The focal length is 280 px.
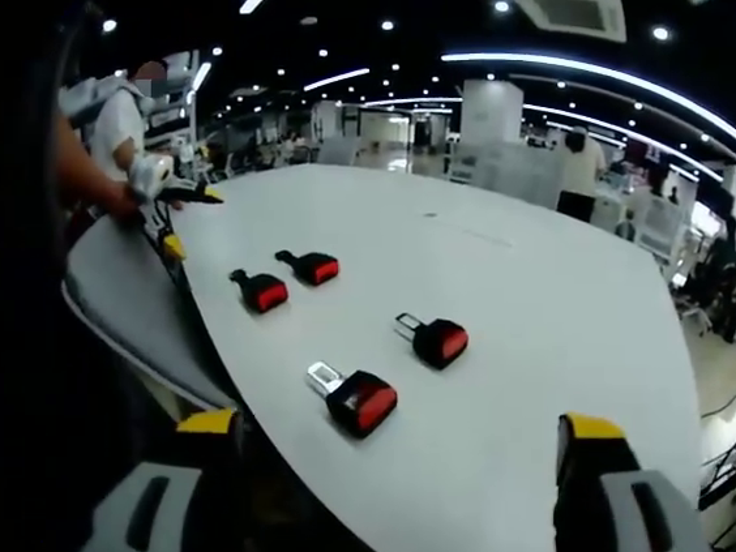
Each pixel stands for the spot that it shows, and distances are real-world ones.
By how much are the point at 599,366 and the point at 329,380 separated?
0.335 meters

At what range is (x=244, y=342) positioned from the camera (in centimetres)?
30.7

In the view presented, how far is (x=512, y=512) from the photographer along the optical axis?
0.421 ft

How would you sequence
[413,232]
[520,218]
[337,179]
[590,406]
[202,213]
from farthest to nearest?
[337,179] > [202,213] > [520,218] > [413,232] > [590,406]

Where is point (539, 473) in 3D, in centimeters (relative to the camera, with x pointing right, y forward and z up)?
(14.1, 15.3, -16.3)

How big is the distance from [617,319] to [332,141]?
211.3 cm

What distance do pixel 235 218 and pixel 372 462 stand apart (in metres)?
0.790

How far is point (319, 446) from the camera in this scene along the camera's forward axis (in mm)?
195

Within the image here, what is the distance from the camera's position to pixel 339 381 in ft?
0.847

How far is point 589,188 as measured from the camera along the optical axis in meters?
2.058

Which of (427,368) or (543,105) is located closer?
(427,368)

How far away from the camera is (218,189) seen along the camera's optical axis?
134.1 centimetres

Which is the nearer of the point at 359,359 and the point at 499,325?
the point at 359,359

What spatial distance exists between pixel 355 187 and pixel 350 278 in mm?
757

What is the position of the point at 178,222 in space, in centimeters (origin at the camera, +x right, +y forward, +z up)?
(-69.1, 81.8, 20.6)

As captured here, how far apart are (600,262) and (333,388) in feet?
2.304

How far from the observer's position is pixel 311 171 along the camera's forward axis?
1.637m

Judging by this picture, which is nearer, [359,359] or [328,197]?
[359,359]

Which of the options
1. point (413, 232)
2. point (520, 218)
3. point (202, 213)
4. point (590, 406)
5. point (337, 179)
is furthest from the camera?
point (337, 179)

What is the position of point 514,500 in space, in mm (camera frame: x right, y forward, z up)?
(111, 137, -172)

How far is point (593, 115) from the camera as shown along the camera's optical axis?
3472 millimetres

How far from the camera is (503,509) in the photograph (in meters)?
0.132

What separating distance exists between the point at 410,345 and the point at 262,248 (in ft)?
1.294
